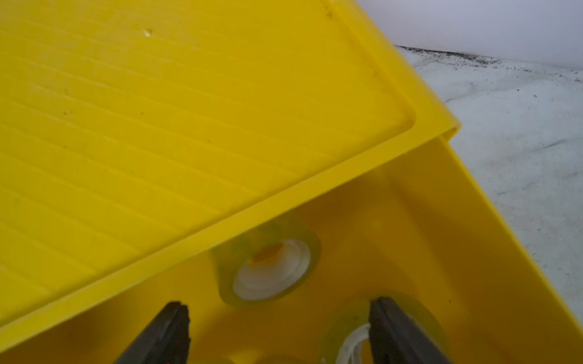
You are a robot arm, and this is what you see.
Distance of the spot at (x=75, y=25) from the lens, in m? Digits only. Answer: 0.127
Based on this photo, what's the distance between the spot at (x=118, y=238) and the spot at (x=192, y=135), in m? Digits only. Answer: 0.041
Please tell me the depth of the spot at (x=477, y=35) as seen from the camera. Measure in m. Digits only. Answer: 0.359
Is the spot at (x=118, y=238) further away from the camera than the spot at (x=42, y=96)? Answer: No.
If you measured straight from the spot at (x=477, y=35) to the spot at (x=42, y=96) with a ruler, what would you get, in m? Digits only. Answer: 0.445
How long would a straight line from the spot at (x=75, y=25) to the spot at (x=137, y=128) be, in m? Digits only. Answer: 0.072
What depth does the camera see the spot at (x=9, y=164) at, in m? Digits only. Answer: 0.103
